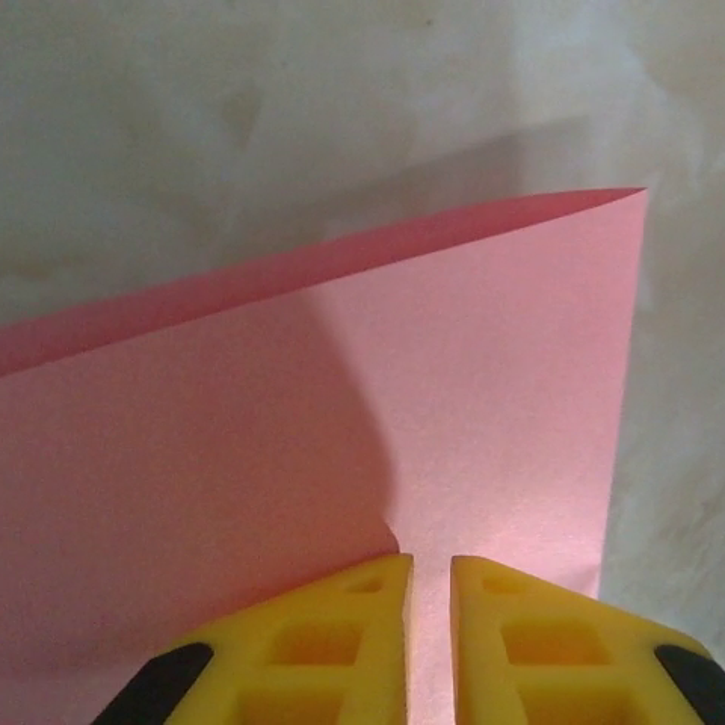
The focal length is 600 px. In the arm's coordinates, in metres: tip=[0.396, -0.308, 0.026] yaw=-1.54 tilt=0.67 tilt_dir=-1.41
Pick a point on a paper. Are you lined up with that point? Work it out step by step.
Paper: pixel (194, 446)
Spot straight below the gripper: (414, 568)
Gap right in the image ≈ -0.032 m
Gap up in the image ≈ 0.033 m
Image right, in the arm's axes = (cos(yaw), sin(yaw)) = (cos(-1.54), sin(-1.54)) = (0.031, -1.000)
Image up, in the arm's axes = (-sin(yaw), cos(yaw)) = (1.000, 0.031)
Move = gap right * image right + gap up * image up = -0.032 * (0.031, -1.000) + 0.033 * (1.000, 0.031) = (0.032, 0.033) m
Target = tip + move = (0.396, -0.308) + (0.032, 0.033) = (0.428, -0.275) m
Distance to move = sqrt(0.032^2 + 0.033^2) = 0.046 m
Lined up (within 0.02 m)? 0.046 >= 0.02, so no
